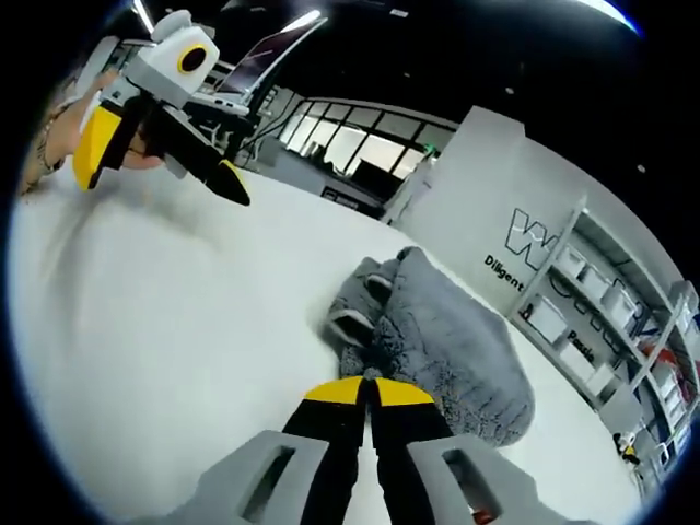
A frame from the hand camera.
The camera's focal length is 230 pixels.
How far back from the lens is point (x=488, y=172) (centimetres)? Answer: The distance between the lens and point (x=488, y=172) is 215.9 cm.
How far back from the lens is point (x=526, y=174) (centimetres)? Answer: The distance between the lens and point (x=526, y=174) is 192.9 cm.
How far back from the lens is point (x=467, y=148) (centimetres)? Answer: The distance between the lens and point (x=467, y=148) is 223.7 cm.
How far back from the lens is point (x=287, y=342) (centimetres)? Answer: The distance between the lens and point (x=287, y=342) is 14.0 cm.
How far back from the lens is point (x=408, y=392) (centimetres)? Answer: The distance between the lens and point (x=408, y=392) is 9.0 cm.
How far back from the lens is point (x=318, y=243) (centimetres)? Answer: The distance between the lens and point (x=318, y=243) is 32.8 cm.
